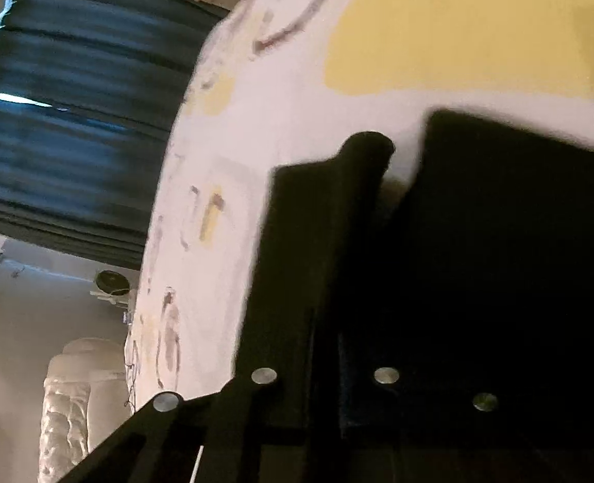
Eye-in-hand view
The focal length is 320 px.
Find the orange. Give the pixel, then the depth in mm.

Not visible

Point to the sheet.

column 481, row 4

